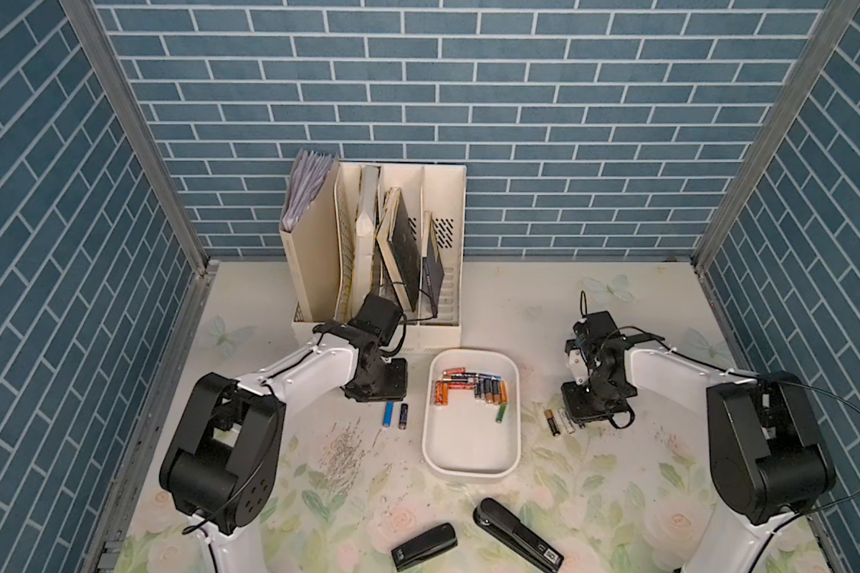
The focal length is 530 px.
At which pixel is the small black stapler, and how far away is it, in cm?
(420, 549), 79.5 cm
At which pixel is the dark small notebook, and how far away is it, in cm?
(435, 271), 118.8 cm
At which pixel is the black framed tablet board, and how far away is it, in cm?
(401, 251), 102.3 cm
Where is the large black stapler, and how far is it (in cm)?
(521, 538), 80.8 cm
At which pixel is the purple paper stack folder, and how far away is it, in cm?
(310, 172), 95.8 cm
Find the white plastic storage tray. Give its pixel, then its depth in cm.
(475, 444), 94.6 cm
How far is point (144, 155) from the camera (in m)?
1.03
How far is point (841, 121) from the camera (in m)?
0.85
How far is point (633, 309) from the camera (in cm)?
115.5
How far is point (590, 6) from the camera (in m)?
0.85
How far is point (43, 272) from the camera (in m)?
0.77
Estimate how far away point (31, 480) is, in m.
0.74
